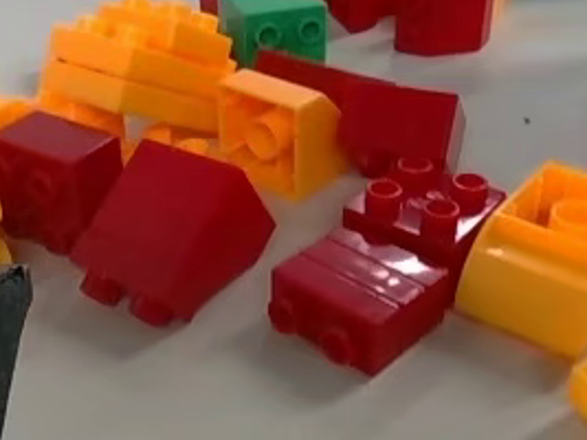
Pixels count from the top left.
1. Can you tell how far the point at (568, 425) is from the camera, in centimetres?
That's 18.3cm.
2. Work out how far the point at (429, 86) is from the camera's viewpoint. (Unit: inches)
Approximately 13.3in.
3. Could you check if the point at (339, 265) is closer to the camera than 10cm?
no
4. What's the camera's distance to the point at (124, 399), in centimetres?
Maybe 19.4cm.
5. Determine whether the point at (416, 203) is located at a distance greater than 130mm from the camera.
yes
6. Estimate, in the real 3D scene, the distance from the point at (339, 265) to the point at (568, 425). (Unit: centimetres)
It comes to 6.2cm.
